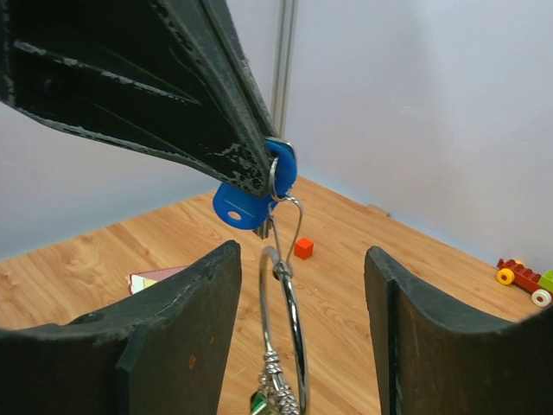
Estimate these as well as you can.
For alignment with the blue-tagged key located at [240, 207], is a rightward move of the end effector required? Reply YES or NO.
NO
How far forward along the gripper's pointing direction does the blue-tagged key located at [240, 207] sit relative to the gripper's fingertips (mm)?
10
